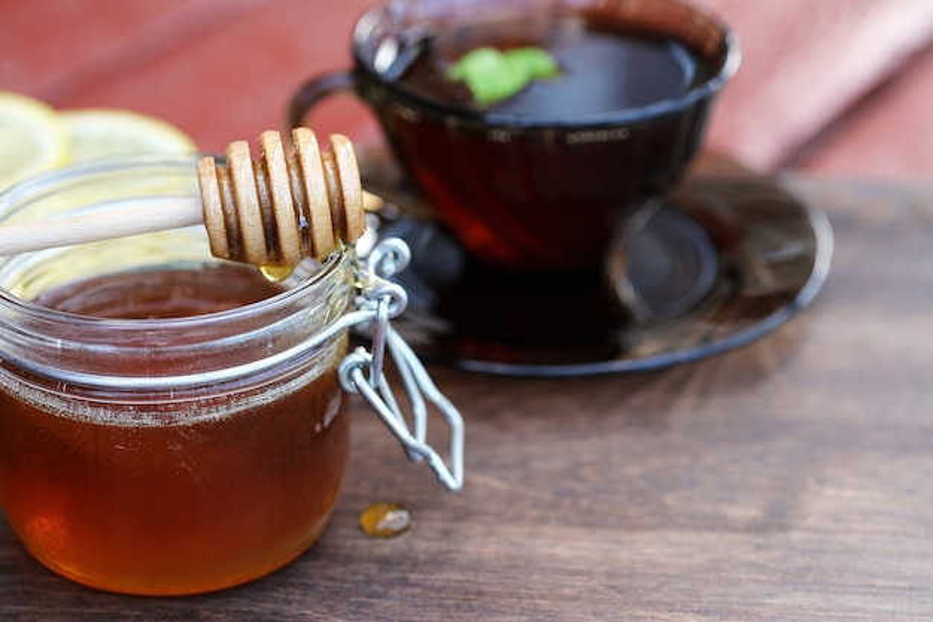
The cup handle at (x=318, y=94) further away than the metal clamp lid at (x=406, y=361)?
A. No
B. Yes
B
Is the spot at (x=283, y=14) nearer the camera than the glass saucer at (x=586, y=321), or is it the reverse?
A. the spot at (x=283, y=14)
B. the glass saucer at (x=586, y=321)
B
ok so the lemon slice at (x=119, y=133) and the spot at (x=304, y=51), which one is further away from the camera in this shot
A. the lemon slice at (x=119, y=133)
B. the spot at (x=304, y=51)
B
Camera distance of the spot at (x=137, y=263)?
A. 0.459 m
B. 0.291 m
A
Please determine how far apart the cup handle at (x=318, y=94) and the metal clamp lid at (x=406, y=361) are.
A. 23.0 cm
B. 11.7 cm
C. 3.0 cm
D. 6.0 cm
B
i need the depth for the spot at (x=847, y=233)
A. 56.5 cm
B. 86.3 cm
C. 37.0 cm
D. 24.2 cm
A
